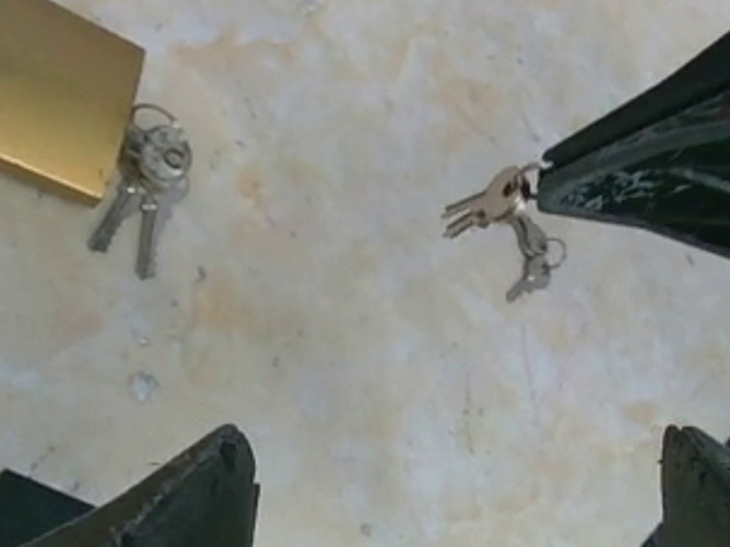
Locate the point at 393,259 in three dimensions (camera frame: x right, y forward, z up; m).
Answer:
(0.012, 0.363, 0.005)

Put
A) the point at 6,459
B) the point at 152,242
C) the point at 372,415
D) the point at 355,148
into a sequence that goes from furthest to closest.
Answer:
1. the point at 355,148
2. the point at 372,415
3. the point at 152,242
4. the point at 6,459

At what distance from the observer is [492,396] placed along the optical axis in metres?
0.371

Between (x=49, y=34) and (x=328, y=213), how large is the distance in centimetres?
11.2

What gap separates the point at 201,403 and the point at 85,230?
6.3cm

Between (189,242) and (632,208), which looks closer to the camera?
(632,208)

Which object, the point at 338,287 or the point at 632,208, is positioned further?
the point at 338,287

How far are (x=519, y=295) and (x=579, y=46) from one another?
160 mm

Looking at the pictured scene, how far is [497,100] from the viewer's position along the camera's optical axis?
432 millimetres

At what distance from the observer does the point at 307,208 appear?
0.346 metres

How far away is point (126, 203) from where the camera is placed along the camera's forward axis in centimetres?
30.1

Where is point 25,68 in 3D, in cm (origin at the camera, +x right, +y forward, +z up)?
(-9.5, 27.9, 5.8)

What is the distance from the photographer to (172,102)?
0.326 metres

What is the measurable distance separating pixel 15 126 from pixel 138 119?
5.0cm

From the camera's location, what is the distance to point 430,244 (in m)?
0.377

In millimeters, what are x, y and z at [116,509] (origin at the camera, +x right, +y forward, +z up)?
(-28, 109, -27)

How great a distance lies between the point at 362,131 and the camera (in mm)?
374

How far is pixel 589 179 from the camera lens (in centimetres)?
23.1

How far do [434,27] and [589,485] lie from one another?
210mm

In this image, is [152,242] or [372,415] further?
[372,415]

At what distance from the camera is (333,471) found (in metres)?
0.316

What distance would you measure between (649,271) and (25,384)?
0.309 m

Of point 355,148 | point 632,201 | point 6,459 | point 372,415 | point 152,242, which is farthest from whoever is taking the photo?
point 355,148
